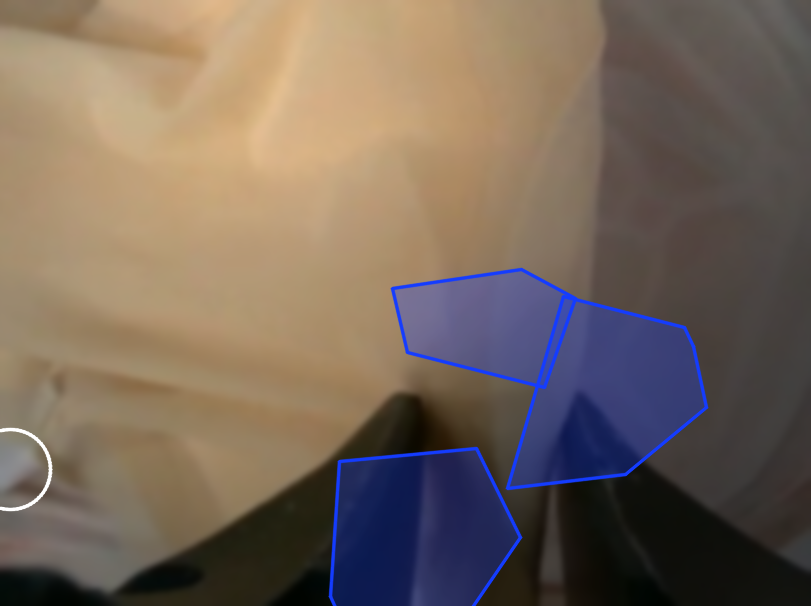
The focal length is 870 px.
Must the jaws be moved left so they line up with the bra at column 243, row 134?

yes

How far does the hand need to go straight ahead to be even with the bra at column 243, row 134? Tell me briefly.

5.1 centimeters ahead.

